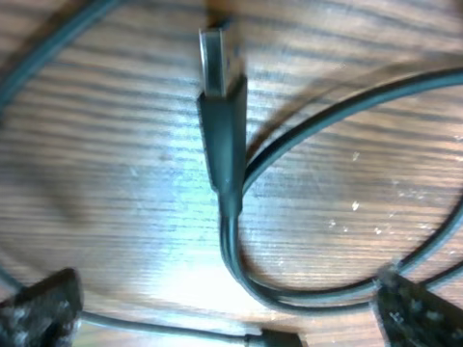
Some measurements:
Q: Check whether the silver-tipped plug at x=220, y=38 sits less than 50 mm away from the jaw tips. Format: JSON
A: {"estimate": false}
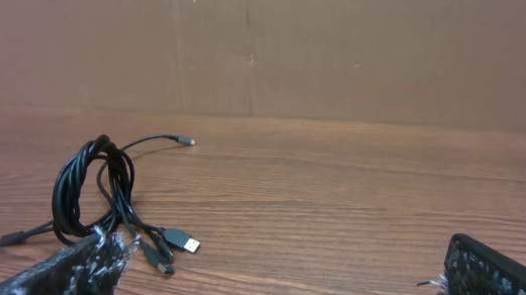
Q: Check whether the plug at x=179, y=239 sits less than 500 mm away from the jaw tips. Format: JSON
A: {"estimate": true}
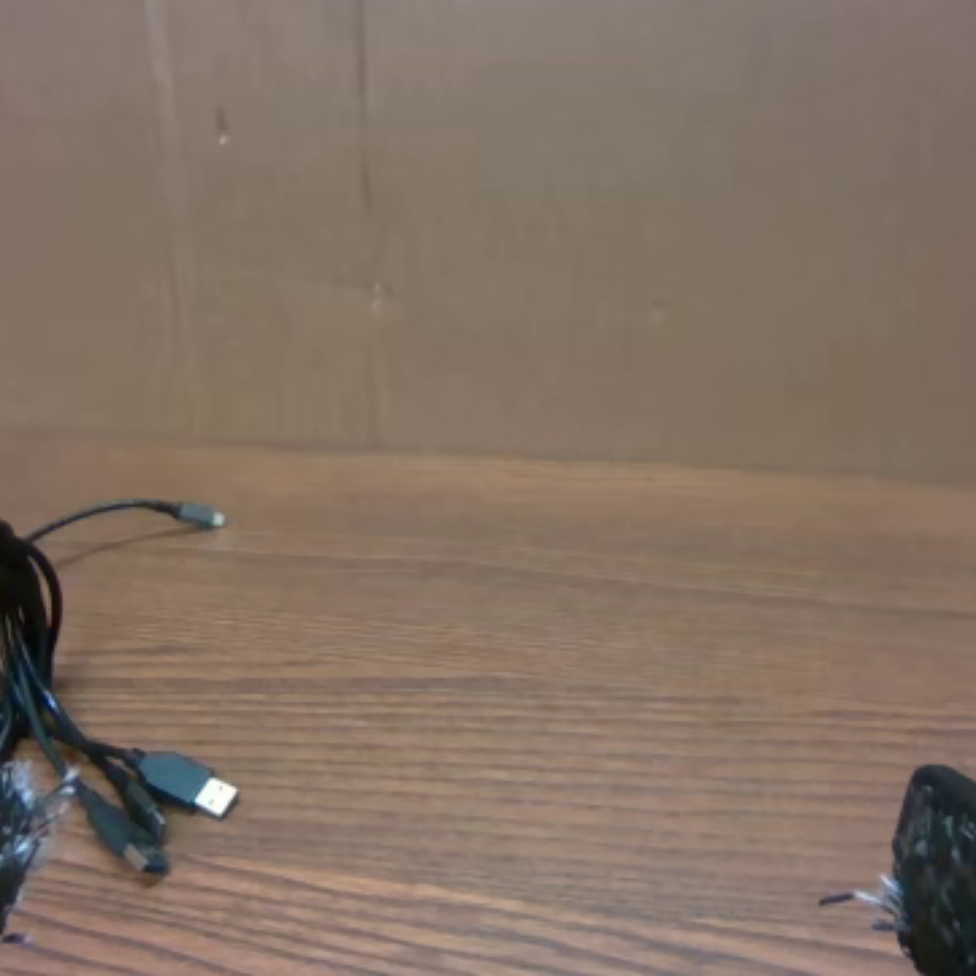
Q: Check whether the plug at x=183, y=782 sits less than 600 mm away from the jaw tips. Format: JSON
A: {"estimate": true}
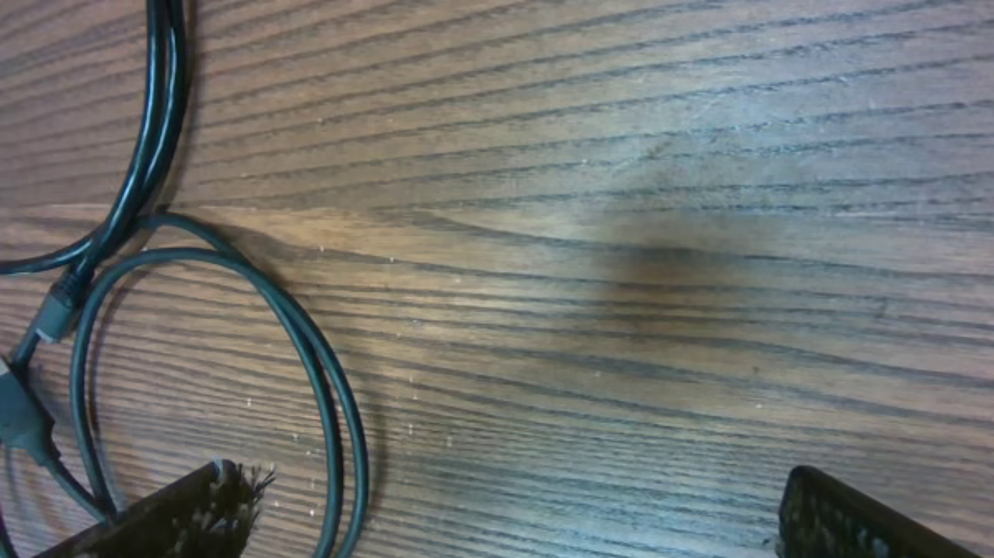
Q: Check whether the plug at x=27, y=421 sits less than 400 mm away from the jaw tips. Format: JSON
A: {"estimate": true}
